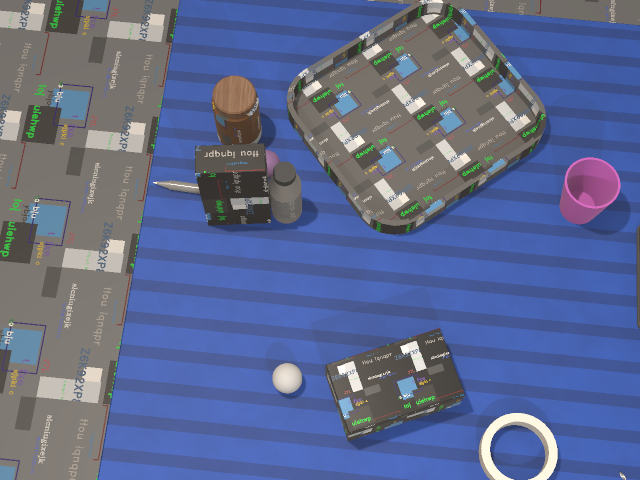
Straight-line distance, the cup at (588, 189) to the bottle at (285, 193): 44 cm.
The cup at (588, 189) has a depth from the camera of 156 cm.
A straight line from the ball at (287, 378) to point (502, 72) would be 56 cm long.
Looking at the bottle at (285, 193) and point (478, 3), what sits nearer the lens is the bottle at (285, 193).
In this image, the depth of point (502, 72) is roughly 163 cm.
